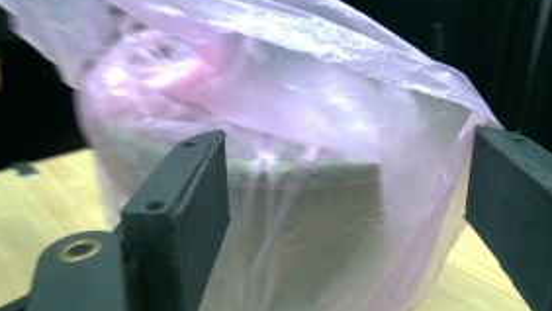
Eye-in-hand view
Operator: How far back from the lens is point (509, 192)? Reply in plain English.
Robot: From the viewpoint of this photo, point (509, 192) is 84 mm away.
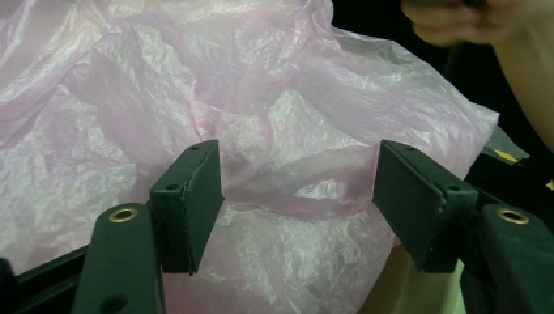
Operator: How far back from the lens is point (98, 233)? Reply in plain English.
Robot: From the viewpoint of this photo, point (98, 233) is 65 mm away.
